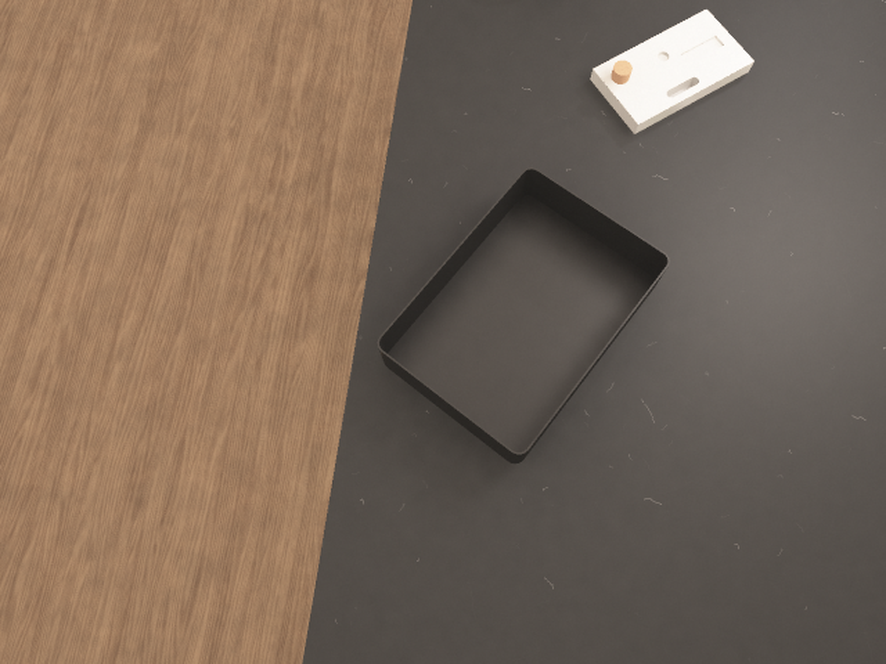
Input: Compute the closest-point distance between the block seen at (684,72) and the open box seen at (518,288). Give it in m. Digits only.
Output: 0.145
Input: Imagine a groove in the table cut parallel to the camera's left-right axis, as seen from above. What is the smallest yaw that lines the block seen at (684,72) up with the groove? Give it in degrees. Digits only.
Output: 31
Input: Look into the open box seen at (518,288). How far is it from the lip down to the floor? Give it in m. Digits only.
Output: 0.058
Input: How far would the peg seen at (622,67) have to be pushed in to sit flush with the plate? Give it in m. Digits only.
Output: 0.016
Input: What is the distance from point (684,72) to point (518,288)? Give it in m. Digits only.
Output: 0.350
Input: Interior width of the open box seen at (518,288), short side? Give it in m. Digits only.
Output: 0.187
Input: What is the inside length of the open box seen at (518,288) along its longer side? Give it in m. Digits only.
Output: 0.268
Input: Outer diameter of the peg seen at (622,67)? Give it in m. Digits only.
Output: 0.023
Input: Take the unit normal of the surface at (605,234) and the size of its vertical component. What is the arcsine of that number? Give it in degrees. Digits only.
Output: 0
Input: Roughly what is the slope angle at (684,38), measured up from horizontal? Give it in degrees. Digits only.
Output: 0
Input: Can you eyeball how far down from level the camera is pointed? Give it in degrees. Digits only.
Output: 71
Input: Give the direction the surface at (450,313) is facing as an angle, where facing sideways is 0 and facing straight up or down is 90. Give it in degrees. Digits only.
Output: 90
